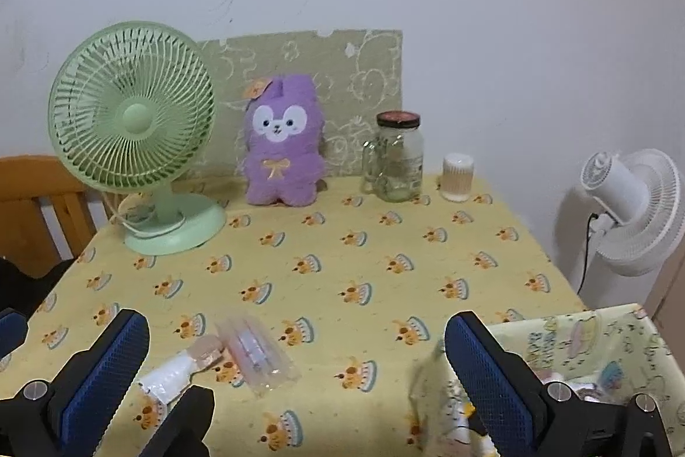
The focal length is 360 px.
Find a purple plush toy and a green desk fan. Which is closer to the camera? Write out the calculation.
Purple plush toy: at (284, 166), depth ≈ 57.8 cm
Green desk fan: at (131, 100), depth ≈ 36.6 cm
Depths: 36.6 < 57.8
Closer to the camera: green desk fan
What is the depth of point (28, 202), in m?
0.725
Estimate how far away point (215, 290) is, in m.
0.429
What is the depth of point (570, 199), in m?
0.703
